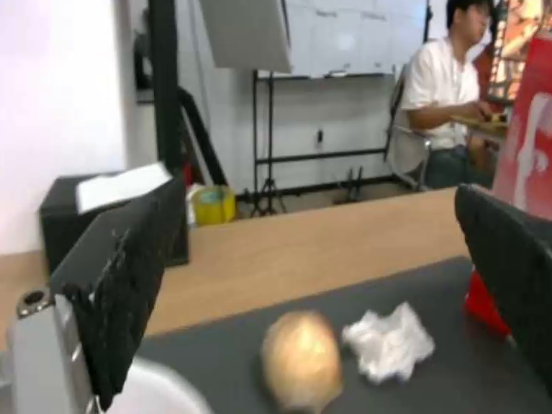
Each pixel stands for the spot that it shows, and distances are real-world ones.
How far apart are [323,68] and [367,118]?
658 millimetres

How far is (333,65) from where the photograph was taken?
114.05 inches

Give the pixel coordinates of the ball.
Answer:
[301, 362]

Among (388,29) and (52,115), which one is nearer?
(52,115)

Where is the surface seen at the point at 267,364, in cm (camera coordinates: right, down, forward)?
(-0.8, 11.9, 35.6)

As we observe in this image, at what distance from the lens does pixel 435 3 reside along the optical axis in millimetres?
3053

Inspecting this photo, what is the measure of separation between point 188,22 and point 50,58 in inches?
82.28

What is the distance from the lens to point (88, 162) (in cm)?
63.1

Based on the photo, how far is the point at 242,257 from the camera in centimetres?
62.8

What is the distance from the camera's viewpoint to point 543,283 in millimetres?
81

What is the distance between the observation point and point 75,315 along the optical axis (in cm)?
7.5

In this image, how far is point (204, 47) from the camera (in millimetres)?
2564

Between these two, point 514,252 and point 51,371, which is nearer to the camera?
point 51,371

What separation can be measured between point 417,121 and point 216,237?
1.578m

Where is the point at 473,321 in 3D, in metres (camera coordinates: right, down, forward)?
(0.270, 0.117, 0.462)

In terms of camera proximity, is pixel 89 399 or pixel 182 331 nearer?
pixel 89 399

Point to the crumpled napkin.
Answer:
[387,340]

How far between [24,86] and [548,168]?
2.350 ft

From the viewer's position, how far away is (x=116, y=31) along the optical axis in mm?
613
